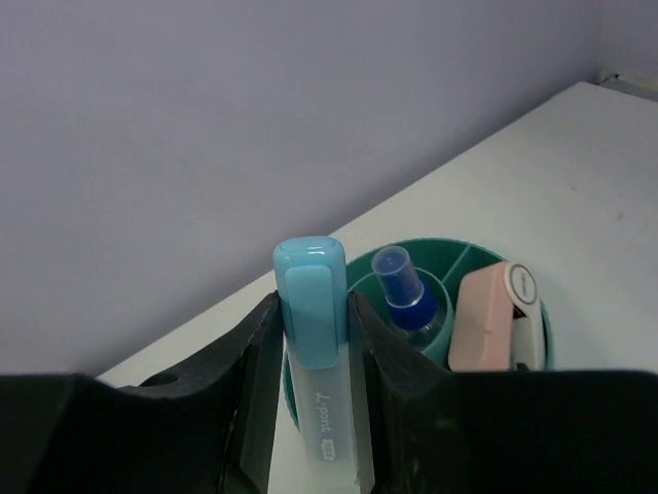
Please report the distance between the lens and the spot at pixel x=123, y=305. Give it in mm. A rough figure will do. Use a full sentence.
In camera coordinates, the spot at pixel x=123, y=305 has a depth of 447 millimeters.
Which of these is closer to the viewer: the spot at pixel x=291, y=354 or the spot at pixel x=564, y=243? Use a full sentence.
Measured from the camera, the closer of the spot at pixel x=291, y=354 and the spot at pixel x=564, y=243 is the spot at pixel x=291, y=354.
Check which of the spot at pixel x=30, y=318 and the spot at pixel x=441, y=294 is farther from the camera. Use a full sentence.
Between the spot at pixel x=30, y=318 and the spot at pixel x=441, y=294, the one lying at greater depth is the spot at pixel x=30, y=318.
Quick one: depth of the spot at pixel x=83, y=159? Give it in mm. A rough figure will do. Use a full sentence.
Seen from the camera, the spot at pixel x=83, y=159 lies at a depth of 355 millimeters.
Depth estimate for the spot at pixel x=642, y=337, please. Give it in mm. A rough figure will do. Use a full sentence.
The depth of the spot at pixel x=642, y=337 is 255 millimeters.
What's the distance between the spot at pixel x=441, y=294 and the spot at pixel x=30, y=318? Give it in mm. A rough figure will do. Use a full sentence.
The segment joining the spot at pixel x=441, y=294 and the spot at pixel x=30, y=318 has a length of 432 millimeters.
